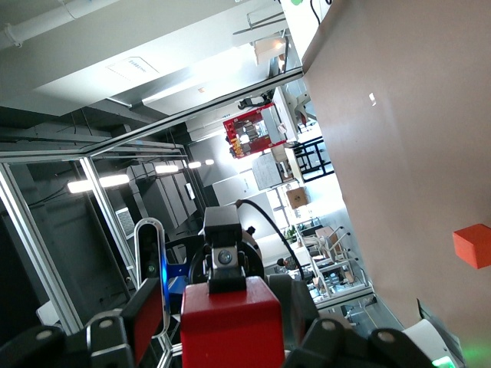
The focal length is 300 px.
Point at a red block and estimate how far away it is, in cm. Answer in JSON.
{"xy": [229, 329], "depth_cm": 13.4}
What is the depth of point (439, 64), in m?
0.483
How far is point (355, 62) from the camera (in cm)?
81.1
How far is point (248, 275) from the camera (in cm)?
25.2
